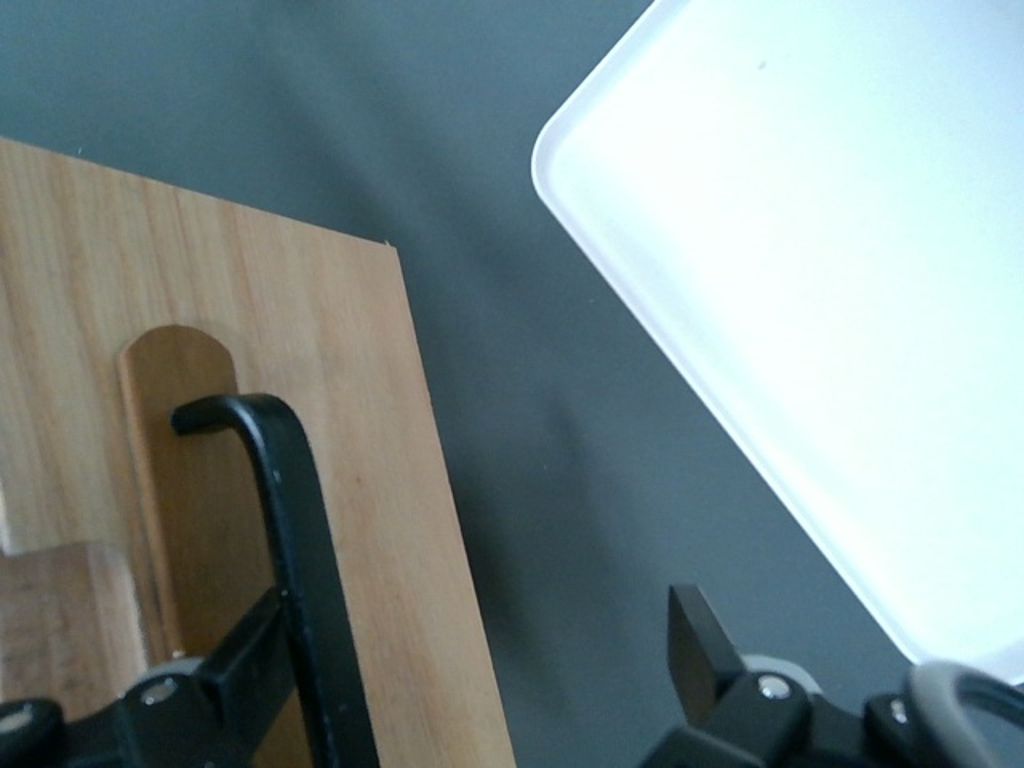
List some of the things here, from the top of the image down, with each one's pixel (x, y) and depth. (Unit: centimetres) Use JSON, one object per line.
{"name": "white plastic tray", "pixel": [815, 210], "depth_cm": 32.5}
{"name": "wooden board", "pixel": [93, 260], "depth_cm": 15.4}
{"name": "wooden board", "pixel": [204, 541], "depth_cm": 14.9}

